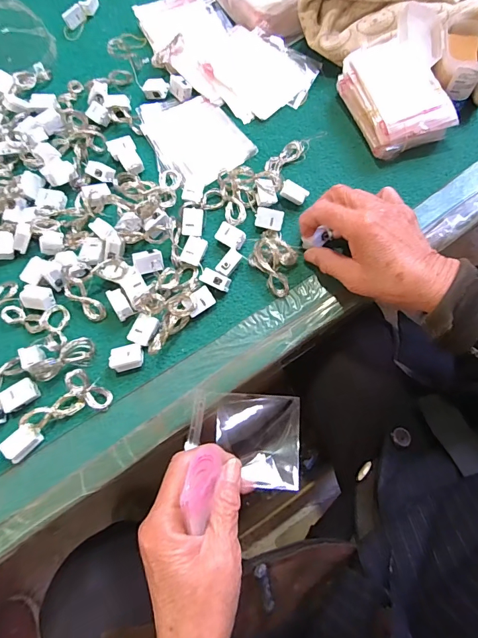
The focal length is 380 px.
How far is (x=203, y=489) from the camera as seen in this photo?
0.259 meters

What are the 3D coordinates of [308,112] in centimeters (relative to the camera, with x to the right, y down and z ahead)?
(8.2, -24.0, 40.8)

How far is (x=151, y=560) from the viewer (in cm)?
26.8

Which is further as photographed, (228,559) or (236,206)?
(236,206)

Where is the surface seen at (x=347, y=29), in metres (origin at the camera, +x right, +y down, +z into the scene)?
(0.122, -0.324, 0.378)

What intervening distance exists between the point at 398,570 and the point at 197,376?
0.207m

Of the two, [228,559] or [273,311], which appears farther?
[273,311]

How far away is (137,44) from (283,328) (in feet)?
1.355

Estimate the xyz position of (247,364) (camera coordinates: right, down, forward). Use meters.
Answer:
(0.011, 0.038, 0.361)

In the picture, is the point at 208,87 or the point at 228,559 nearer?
the point at 228,559

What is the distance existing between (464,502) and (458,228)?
0.246 metres

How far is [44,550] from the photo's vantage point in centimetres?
91.0

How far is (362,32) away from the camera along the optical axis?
0.372 metres

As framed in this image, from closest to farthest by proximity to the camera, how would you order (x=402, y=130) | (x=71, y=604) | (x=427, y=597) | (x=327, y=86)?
(x=427, y=597)
(x=402, y=130)
(x=327, y=86)
(x=71, y=604)

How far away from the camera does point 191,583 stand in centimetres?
25.9

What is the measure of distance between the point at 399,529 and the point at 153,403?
22.0 centimetres

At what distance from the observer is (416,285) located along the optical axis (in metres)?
0.288

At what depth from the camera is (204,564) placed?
0.263 meters

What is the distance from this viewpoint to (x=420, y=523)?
0.259 metres

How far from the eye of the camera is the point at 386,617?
0.215 m

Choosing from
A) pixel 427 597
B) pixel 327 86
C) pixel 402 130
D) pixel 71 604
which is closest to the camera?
pixel 427 597

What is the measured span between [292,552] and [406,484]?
11.8cm

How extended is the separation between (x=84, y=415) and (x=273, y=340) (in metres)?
0.183
